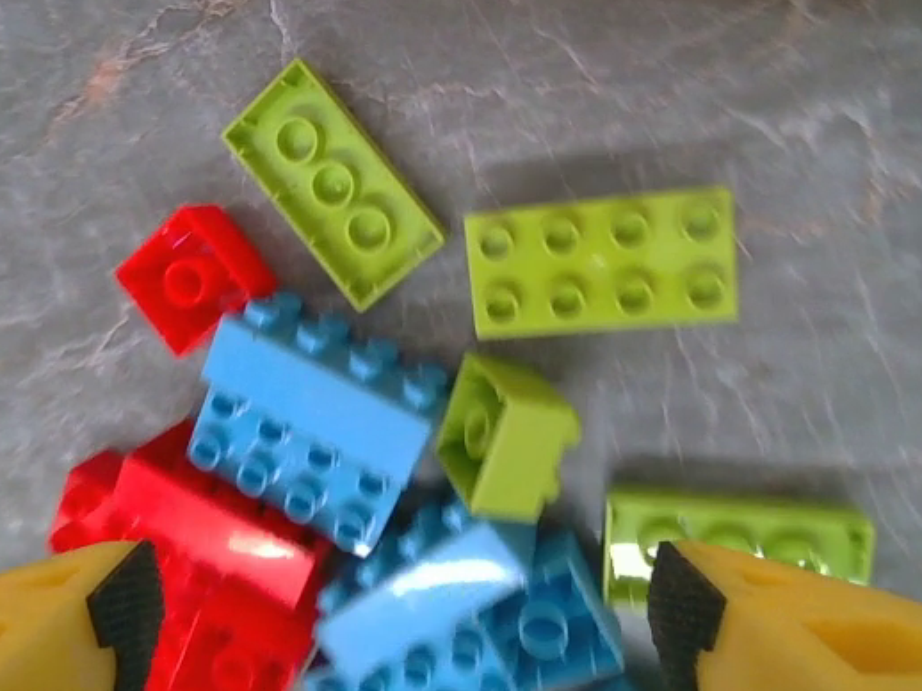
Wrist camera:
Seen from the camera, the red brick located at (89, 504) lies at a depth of 22.3 cm.
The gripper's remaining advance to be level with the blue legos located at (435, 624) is 6.1 cm.
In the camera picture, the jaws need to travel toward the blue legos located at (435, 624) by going down.
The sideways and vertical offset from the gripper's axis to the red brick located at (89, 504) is 10.1 cm to the left and 8.1 cm down.
